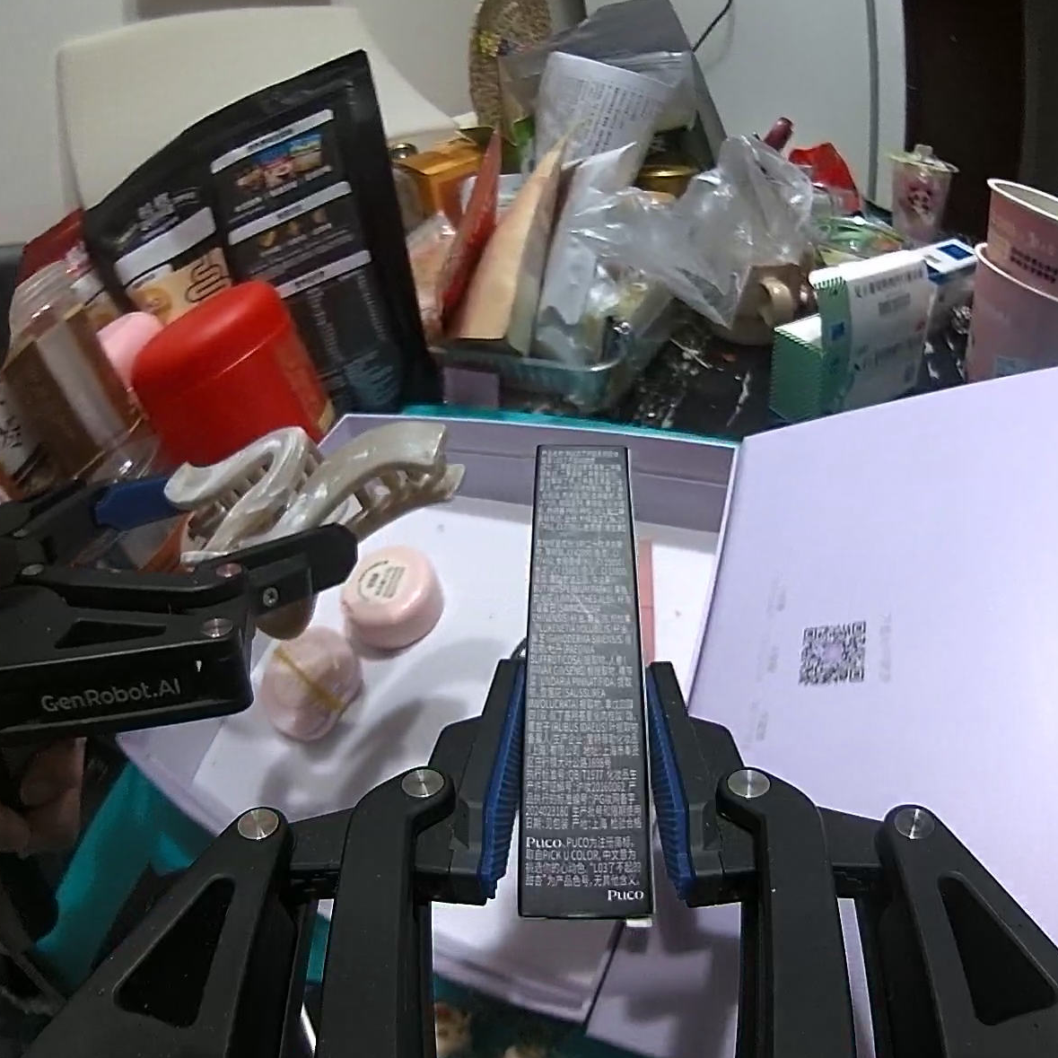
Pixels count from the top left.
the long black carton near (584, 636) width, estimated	2.4 cm
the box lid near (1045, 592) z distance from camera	10.7 cm
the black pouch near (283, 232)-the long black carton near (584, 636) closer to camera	the long black carton
